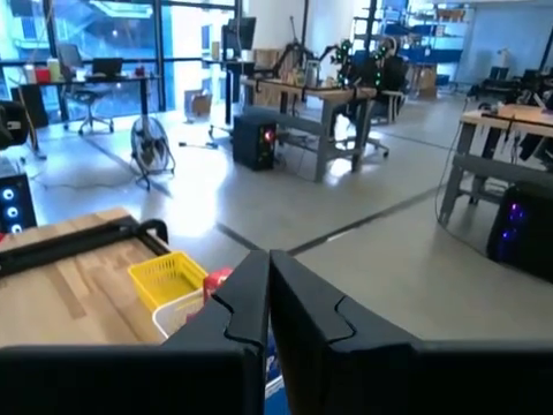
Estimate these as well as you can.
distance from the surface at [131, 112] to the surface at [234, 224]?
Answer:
About 3213 millimetres.
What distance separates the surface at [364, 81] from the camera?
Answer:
About 3703 millimetres.
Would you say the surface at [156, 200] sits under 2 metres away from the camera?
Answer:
No.
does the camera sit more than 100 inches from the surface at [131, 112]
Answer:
Yes.
